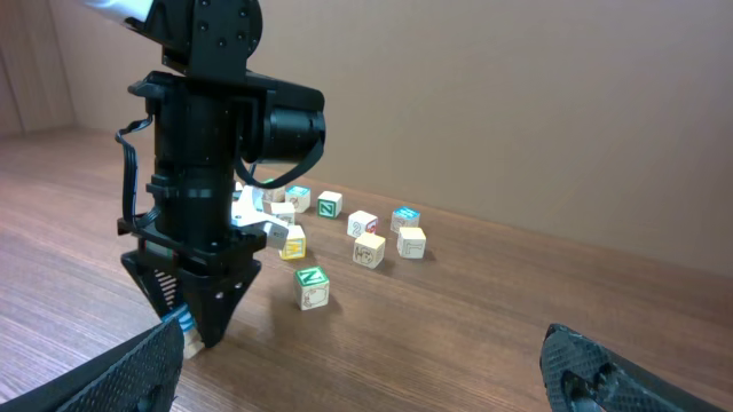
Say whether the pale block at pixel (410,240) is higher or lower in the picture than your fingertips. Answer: higher
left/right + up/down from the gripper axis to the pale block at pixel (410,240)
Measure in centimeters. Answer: right 5.8 cm; down 16.9 cm
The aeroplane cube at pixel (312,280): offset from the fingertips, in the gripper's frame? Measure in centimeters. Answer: left 5.3 cm; down 15.4 cm; forward 23.7 cm
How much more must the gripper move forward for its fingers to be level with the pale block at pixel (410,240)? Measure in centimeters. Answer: 34.4 cm
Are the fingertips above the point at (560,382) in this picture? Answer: yes
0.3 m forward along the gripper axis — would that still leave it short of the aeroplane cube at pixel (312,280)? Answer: no
